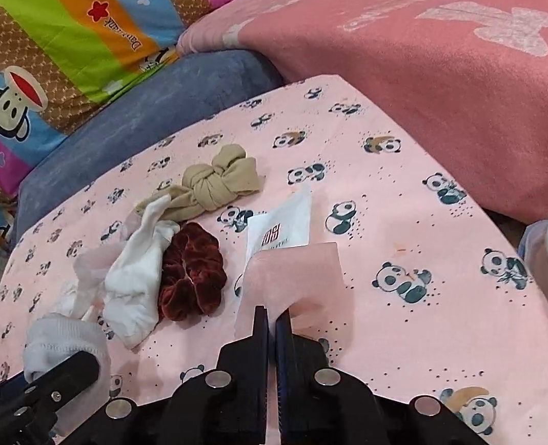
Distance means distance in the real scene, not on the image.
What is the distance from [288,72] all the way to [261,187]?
0.44 metres

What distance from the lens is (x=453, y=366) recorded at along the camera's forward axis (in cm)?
13.5

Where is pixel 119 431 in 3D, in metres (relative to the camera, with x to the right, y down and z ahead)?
(-0.036, 0.047, 0.055)

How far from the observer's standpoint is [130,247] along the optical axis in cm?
21.7

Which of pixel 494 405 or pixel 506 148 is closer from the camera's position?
pixel 494 405

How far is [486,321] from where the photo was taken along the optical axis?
0.14 metres

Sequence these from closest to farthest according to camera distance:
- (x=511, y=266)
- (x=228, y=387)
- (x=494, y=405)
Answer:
(x=228, y=387) < (x=494, y=405) < (x=511, y=266)

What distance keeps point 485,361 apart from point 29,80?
1.04 meters

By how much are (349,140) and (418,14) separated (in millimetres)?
305

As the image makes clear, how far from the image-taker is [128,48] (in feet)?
2.57

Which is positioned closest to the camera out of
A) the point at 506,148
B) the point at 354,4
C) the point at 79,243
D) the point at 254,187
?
the point at 254,187

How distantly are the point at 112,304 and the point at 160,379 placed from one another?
2.87 inches

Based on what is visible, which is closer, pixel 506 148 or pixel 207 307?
pixel 207 307

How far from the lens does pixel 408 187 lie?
22.7 cm

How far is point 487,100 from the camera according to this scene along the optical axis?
29.3 centimetres

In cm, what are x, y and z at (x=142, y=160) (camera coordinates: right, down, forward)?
(-19.1, -9.2, 43.1)

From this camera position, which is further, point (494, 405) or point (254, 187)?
point (254, 187)

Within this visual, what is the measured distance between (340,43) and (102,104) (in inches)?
29.06

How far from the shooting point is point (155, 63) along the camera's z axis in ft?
2.91

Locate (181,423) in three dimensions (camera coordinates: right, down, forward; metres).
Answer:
(-0.021, 0.045, 0.059)

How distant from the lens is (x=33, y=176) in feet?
2.26

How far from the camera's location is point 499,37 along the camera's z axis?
0.882 feet

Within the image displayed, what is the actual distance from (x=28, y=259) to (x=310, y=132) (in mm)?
472
